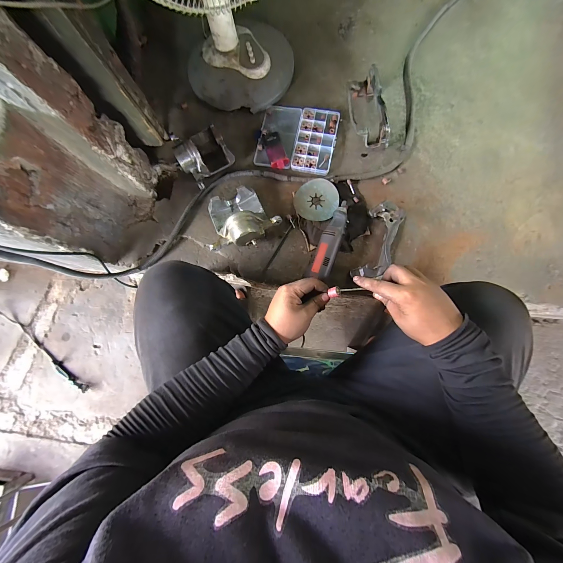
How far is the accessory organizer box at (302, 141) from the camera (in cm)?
63.8
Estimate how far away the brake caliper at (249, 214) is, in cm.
58.4
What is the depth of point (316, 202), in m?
0.597
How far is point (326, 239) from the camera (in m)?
0.550
